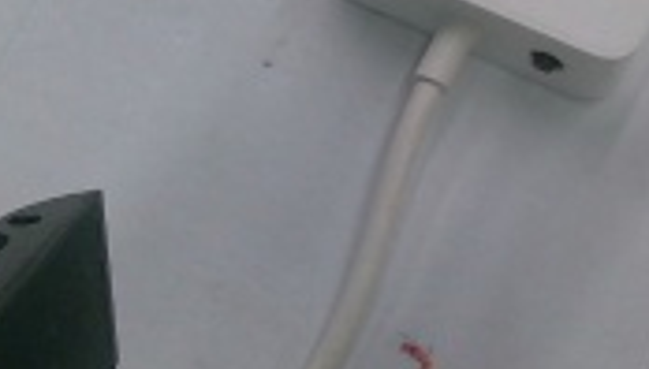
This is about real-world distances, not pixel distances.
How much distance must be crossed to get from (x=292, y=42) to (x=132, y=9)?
50 mm

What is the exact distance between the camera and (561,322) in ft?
0.684

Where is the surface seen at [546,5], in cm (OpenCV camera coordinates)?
(5.3, -4.3, 19.8)

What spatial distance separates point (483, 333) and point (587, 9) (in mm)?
85

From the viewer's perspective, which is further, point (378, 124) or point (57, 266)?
point (378, 124)

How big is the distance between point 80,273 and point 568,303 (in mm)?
144

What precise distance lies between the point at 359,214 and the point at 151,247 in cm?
5.9

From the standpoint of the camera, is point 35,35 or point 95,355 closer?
point 95,355

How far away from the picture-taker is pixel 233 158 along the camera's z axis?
229mm

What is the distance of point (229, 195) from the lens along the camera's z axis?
0.227 metres

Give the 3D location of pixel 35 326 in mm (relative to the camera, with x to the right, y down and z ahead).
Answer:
(-31, 15, 86)

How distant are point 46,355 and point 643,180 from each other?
172 millimetres

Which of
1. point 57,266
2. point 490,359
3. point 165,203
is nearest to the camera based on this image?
point 57,266

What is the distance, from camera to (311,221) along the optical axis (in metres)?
0.222

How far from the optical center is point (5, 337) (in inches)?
3.09

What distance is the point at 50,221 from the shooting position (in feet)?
0.318

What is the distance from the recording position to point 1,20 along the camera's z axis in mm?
249

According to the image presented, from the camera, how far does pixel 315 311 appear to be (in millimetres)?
216

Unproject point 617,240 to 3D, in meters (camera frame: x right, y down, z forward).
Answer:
(0.077, 0.015, 0.212)

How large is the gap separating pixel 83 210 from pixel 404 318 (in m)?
0.125

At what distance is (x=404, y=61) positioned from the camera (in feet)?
0.754

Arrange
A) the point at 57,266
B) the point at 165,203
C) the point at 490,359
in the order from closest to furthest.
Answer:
the point at 57,266 < the point at 490,359 < the point at 165,203

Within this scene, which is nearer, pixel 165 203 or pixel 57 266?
pixel 57 266
